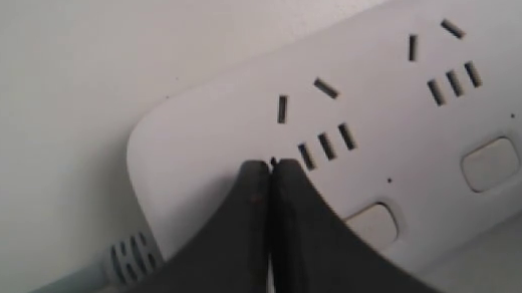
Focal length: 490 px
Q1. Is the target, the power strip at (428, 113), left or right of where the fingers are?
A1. Right

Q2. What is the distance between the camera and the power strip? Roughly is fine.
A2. Around 14 cm

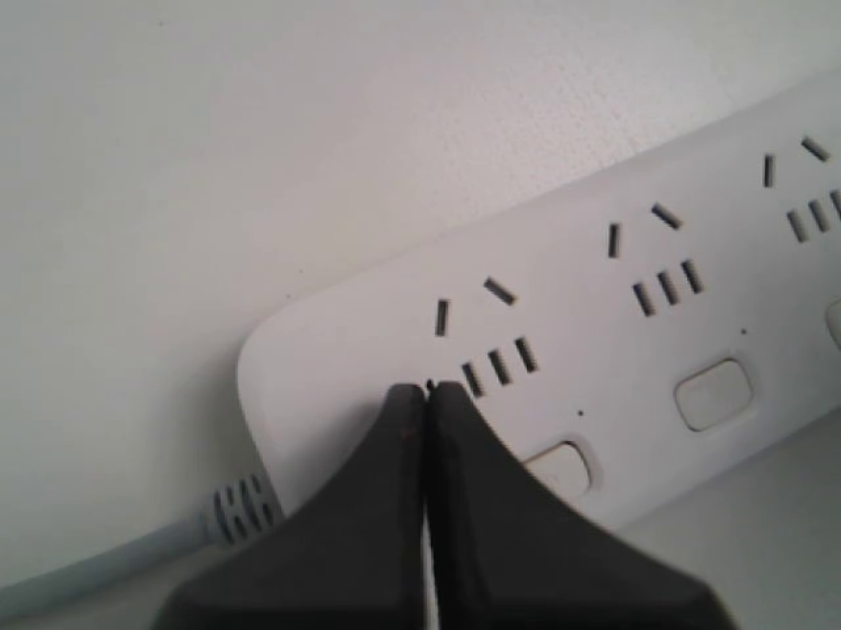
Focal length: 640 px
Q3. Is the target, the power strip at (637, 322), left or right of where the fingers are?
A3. Right

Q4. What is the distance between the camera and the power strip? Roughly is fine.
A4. Around 14 cm

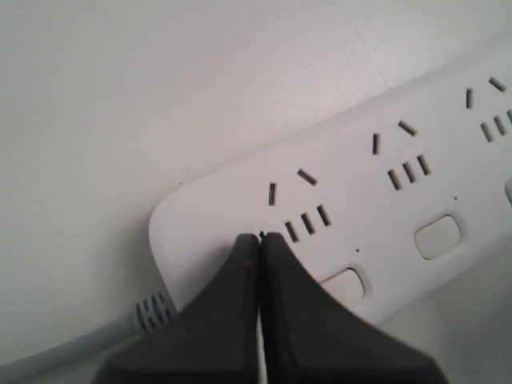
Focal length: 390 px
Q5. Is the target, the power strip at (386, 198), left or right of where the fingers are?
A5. Right

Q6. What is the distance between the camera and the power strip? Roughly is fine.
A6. Around 14 cm

